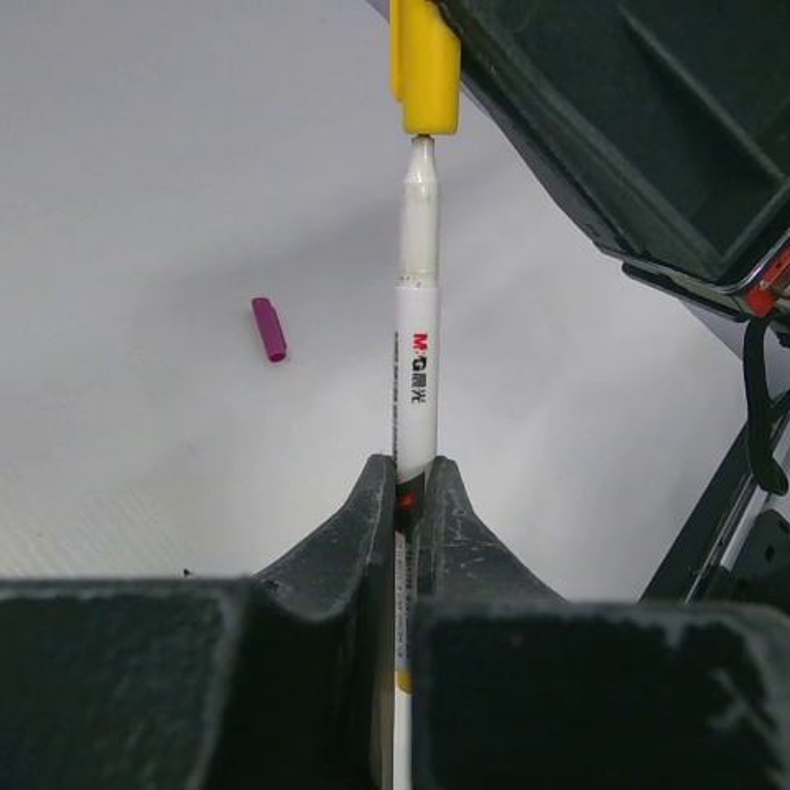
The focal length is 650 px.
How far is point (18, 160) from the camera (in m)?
0.377
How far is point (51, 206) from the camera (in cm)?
37.2
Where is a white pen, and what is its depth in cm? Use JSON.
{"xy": [417, 329], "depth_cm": 13.0}
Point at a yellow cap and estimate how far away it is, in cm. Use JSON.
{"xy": [427, 74], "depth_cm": 12.0}
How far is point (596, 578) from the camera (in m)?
0.405
